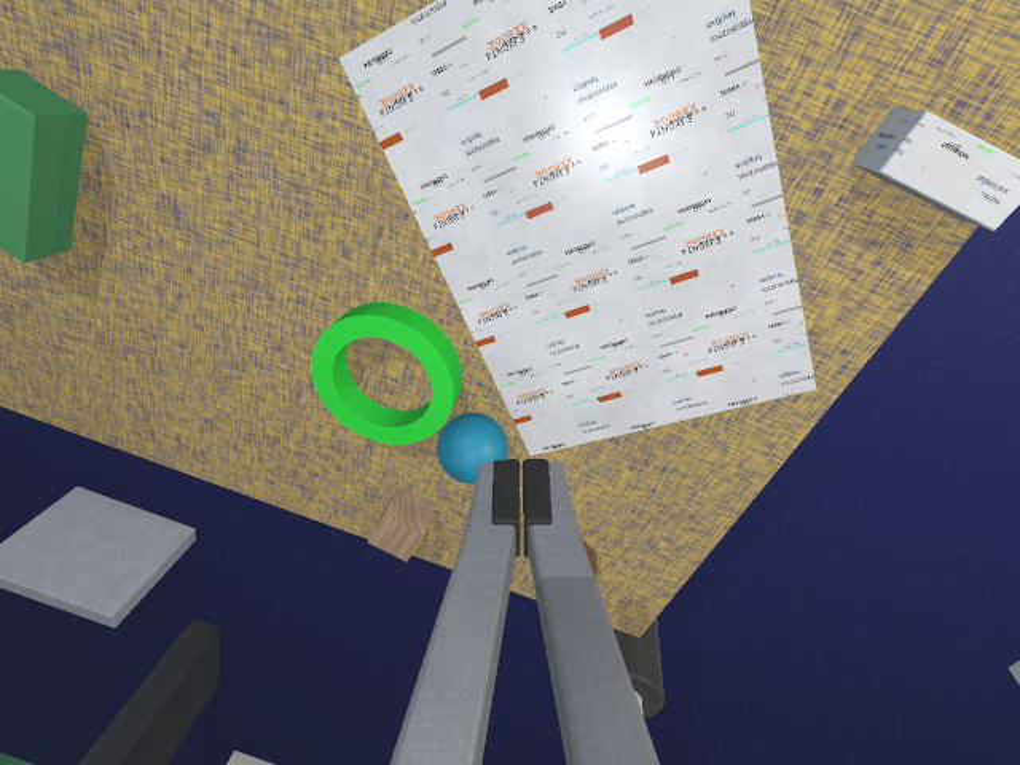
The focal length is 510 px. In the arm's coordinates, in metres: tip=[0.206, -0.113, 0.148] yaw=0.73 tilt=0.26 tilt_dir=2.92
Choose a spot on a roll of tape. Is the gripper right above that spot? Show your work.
Roll of tape: pixel (367, 410)
Where the gripper would land: (574, 240)
Offset right in the picture ≈ -0.155 m
Offset up in the picture ≈ -0.134 m
Picture right, in the arm's axes = (cos(yaw), sin(yaw)) = (cos(0.73), sin(0.73)) = (0.745, 0.667)
Picture up, in the arm's axes = (-sin(yaw), cos(yaw)) = (-0.667, 0.745)
Move = offset right · picture right + offset up · picture up = -0.155 · (0.745, 0.667) + (-0.134) · (-0.667, 0.745) = (-0.026, -0.203) m
New position = tip + move = (0.206, -0.113) + (-0.026, -0.203) = (0.180, -0.316) m
Distance to move = √((-0.026)² + (-0.203)²) = 0.205 m
Lined up (within 0.02 m)? 0.205 ≥ 0.02, so no
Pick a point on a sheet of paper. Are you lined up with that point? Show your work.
Sheet of paper: pixel (596, 203)
Where the gripper would land: (574, 240)
Offset right in the picture ≈ 0.013 m
Offset up in the picture ≈ 0.023 m
Picture right, in the arm's axes = (cos(yaw), sin(yaw)) = (cos(0.73), sin(0.73)) = (0.745, 0.667)
Picture up, in the arm's axes = (-sin(yaw), cos(yaw)) = (-0.667, 0.745)
Move = offset right · picture right + offset up · picture up = 0.013 · (0.745, 0.667) + 0.023 · (-0.667, 0.745) = (-0.006, 0.026) m
New position = tip + move = (0.206, -0.113) + (-0.006, 0.026) = (0.200, -0.087) m
Distance to move = √((-0.006)² + 0.026²) = 0.027 m
Lined up (within 0.02 m)? 0.027 ≥ 0.02, so no
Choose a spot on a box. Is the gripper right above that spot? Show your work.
Box: pixel (944, 166)
Where the gripper would land: (574, 240)
Offset right in the picture ≈ 0.175 m
Offset up in the picture ≈ 0.049 m
Picture right, in the arm's axes = (cos(yaw), sin(yaw)) = (cos(0.73), sin(0.73)) = (0.745, 0.667)
Picture up, in the arm's axes = (-sin(yaw), cos(yaw)) = (-0.667, 0.745)
Move = offset right · picture right + offset up · picture up = 0.175 · (0.745, 0.667) + 0.049 · (-0.667, 0.745) = (0.098, 0.153) m
New position = tip + move = (0.206, -0.113) + (0.098, 0.153) = (0.304, 0.040) m
Distance to move = √(0.098² + 0.153²) = 0.182 m
Lined up (within 0.02 m)? 0.182 ≥ 0.02, so no
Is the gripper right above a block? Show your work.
Block: pixel (37, 166)
Where the gripper would land: (574, 240)
Offset right in the picture ≈ -0.338 m
Offset up in the picture ≈ 0.046 m
Picture right, in the arm's axes = (cos(yaw), sin(yaw)) = (cos(0.73), sin(0.73)) = (0.745, 0.667)
Picture up, in the arm's axes = (-sin(yaw), cos(yaw)) = (-0.667, 0.745)
Move = offset right · picture right + offset up · picture up = -0.338 · (0.745, 0.667) + 0.046 · (-0.667, 0.745) = (-0.282, -0.191) m
New position = tip + move = (0.206, -0.113) + (-0.282, -0.191) = (-0.076, -0.304) m
Distance to move = √((-0.282)² + (-0.191)²) = 0.341 m
Lined up (within 0.02 m)? 0.341 ≥ 0.02, so no
